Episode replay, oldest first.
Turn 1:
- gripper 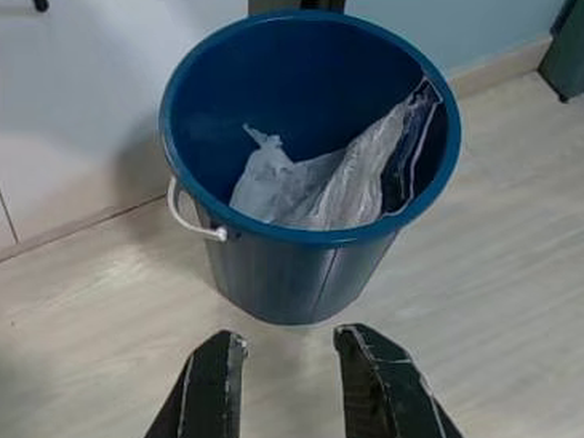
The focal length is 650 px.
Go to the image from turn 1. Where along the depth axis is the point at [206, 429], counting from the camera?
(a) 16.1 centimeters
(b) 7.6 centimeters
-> b
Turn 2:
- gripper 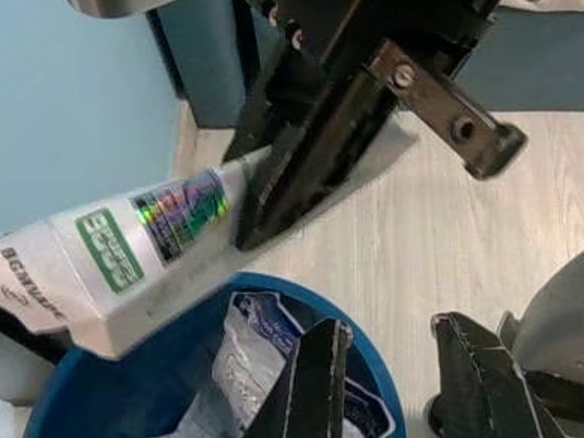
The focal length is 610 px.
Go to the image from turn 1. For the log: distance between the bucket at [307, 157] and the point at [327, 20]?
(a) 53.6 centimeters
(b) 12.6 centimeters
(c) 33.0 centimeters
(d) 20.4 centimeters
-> d
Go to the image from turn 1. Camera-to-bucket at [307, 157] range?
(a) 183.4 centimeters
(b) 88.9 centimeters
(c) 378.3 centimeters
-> b
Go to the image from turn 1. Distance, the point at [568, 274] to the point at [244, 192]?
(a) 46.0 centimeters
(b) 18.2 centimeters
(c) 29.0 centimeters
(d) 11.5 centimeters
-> a
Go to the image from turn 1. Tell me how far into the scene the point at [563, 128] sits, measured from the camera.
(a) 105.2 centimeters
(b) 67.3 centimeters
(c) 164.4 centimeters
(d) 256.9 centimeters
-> a
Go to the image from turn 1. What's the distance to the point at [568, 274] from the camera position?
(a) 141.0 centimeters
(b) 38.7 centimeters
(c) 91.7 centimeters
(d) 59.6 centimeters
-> c
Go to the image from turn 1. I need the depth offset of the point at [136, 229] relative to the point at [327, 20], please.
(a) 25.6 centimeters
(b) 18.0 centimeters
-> b
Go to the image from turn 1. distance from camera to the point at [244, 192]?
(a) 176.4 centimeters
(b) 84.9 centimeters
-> b
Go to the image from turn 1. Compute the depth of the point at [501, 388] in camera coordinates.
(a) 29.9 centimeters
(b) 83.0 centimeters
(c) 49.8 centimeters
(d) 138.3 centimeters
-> b
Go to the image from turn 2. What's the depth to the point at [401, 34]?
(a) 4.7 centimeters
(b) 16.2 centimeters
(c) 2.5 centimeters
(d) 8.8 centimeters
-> b
